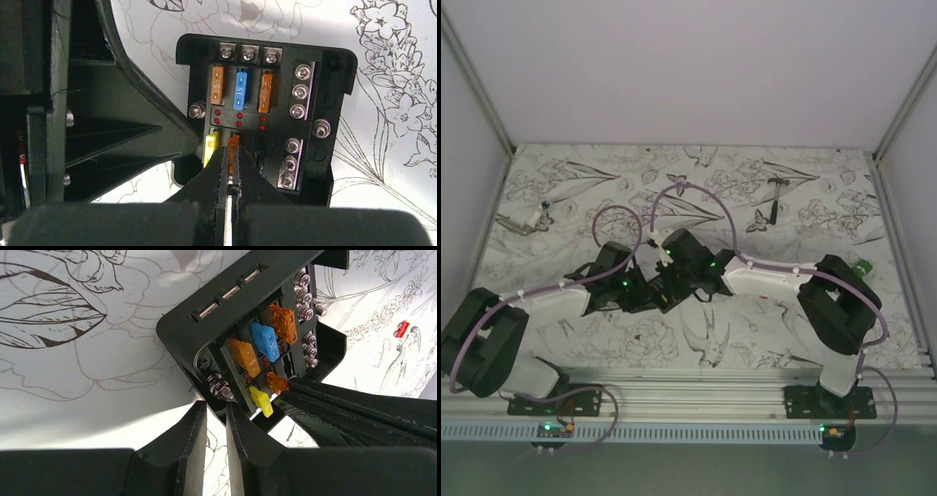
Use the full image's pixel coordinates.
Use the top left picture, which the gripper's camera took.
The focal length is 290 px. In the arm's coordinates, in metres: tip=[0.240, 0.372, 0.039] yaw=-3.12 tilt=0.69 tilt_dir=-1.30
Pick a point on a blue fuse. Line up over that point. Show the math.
Blue fuse: at (243, 89)
Going straight down, the gripper lands at: (237, 135)
Error right in the image ~ 0.010 m
Error up in the image ~ 0.034 m
Image right, in the arm's axes = (cos(yaw), sin(yaw)) = (cos(-3.12), sin(-3.12)) = (-1.000, -0.022)
Image up, in the arm's axes = (-sin(yaw), cos(yaw)) = (0.022, -1.000)
Move = error right * image right + error up * image up = 0.010 * (-1.000, -0.022) + 0.034 * (0.022, -1.000) = (-0.009, -0.034) m
Goal = tip + move = (0.240, 0.372) + (-0.009, -0.034) = (0.231, 0.338) m
Distance to move = sqrt((-0.009)**2 + (-0.034)**2) = 0.035 m
Lined up to begin with (within 0.02 m)? 0.035 >= 0.02, so no
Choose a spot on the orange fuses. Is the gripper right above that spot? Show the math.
Orange fuses: at (217, 85)
Going straight down, the gripper lands at: (237, 135)
Error right in the image ~ -0.004 m
Error up in the image ~ 0.035 m
Image right, in the arm's axes = (cos(yaw), sin(yaw)) = (cos(-3.12), sin(-3.12)) = (-1.000, -0.022)
Image up, in the arm's axes = (-sin(yaw), cos(yaw)) = (0.022, -1.000)
Move = error right * image right + error up * image up = -0.004 * (-1.000, -0.022) + 0.035 * (0.022, -1.000) = (0.005, -0.035) m
Goal = tip + move = (0.240, 0.372) + (0.005, -0.035) = (0.245, 0.337) m
Distance to move = sqrt(0.005**2 + (-0.035)**2) = 0.035 m
Lined up (within 0.02 m)? 0.035 >= 0.02, so no
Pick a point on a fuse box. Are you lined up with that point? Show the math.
Fuse box: at (330, 74)
Going straight down, the gripper lands at: (237, 135)
Error right in the image ~ 0.052 m
Error up in the image ~ 0.041 m
Image right, in the arm's axes = (cos(yaw), sin(yaw)) = (cos(-3.12), sin(-3.12)) = (-1.000, -0.022)
Image up, in the arm's axes = (-sin(yaw), cos(yaw)) = (0.022, -1.000)
Move = error right * image right + error up * image up = 0.052 * (-1.000, -0.022) + 0.041 * (0.022, -1.000) = (-0.051, -0.042) m
Goal = tip + move = (0.240, 0.372) + (-0.051, -0.042) = (0.189, 0.330) m
Distance to move = sqrt((-0.051)**2 + (-0.042)**2) = 0.066 m
Lined up (within 0.02 m)? 0.066 >= 0.02, so no
